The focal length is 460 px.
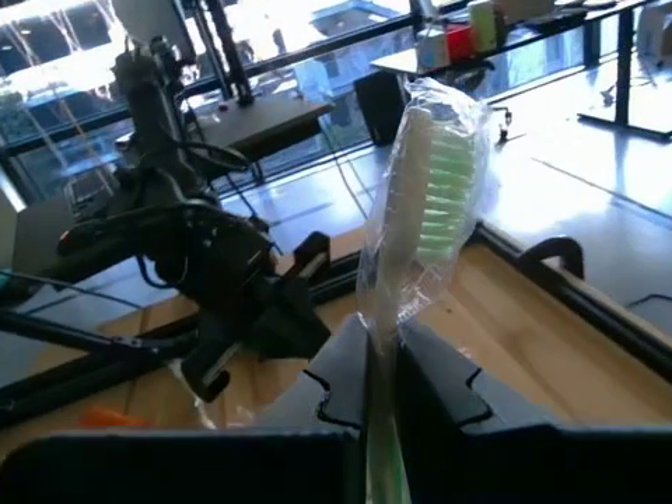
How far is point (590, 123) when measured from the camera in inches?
119.75

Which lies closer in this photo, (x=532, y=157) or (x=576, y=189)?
(x=576, y=189)

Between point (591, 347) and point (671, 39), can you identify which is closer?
point (591, 347)

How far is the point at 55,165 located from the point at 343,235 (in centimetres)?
321.6

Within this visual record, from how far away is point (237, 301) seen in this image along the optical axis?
1.300ft

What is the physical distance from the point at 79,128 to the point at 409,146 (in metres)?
3.623

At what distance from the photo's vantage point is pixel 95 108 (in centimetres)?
314.7

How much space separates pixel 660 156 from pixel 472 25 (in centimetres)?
130.4

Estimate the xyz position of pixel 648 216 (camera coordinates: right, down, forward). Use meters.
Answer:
(1.417, -0.162, 2.020)

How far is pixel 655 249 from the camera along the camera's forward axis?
182.1 cm

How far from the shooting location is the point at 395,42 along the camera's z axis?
3.453m

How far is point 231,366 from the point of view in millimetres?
588

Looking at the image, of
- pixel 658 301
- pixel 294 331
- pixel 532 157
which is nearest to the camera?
pixel 294 331

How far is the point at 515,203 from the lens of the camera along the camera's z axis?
244.2 cm

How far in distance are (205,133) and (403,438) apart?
1.186 metres

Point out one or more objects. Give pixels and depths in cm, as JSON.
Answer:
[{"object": "green-bristled toothbrush", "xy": [431, 154], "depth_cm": 9.5}]

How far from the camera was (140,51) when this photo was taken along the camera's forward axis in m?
0.519

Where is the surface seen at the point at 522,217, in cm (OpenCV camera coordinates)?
(95.6, -17.5, 230.0)
